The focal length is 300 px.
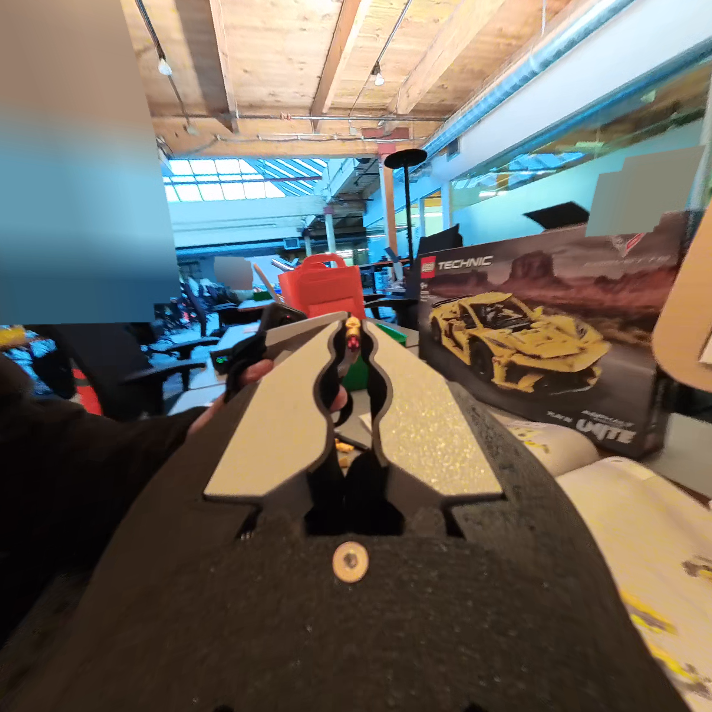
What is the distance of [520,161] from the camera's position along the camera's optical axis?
15.026 ft

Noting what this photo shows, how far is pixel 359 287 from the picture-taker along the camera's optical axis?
1.19 metres

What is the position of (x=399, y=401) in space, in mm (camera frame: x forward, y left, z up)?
(88, -13, -13)

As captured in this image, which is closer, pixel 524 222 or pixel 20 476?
pixel 20 476

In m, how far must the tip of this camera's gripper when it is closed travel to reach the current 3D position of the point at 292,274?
1.03

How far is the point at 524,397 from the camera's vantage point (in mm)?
446

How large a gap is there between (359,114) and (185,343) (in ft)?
16.32

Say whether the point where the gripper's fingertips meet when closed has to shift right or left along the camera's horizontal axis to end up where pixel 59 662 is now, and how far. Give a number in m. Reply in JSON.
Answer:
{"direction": "left", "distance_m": 0.041}

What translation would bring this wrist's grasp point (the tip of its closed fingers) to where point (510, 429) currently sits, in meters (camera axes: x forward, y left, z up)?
(0.242, -0.205, -0.112)

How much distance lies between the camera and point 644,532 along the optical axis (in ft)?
0.79

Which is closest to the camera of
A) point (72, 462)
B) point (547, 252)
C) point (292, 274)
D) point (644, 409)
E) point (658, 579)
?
point (658, 579)

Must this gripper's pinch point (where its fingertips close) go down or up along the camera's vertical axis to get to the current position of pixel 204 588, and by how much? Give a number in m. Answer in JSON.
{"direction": "down", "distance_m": 0.051}

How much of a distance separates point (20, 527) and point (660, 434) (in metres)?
0.62

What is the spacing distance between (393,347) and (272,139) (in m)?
5.59

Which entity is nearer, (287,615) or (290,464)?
(287,615)

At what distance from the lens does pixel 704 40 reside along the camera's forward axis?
2.33 metres

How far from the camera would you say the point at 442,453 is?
0.238 feet

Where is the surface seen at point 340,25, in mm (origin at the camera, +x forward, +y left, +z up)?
(3042, 157, 3371)

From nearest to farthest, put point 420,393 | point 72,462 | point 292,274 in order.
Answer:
1. point 420,393
2. point 72,462
3. point 292,274

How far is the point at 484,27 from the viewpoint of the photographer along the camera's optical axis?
3221 millimetres

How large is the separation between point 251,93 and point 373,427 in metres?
5.38

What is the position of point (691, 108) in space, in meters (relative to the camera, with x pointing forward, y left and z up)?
(2.956, -3.319, 2.453)

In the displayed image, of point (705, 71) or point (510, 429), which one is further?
point (705, 71)

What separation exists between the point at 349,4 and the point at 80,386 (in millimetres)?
3963

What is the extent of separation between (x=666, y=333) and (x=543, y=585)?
0.35 m

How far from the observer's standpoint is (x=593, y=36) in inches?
113.06

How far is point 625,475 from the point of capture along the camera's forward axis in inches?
11.16
